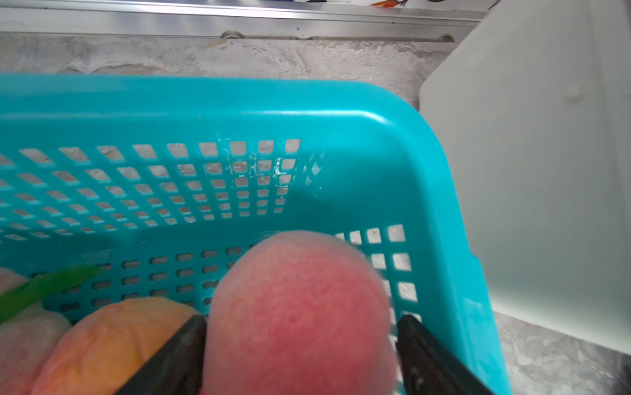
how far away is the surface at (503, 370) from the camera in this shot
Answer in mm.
82 millimeters
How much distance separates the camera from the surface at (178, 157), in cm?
8.9 centimeters
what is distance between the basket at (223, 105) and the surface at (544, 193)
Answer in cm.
13.1 centimeters
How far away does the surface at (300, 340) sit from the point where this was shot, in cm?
7.2 centimeters
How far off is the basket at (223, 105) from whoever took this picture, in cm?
7.6 centimeters
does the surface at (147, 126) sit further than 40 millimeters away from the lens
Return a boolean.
true
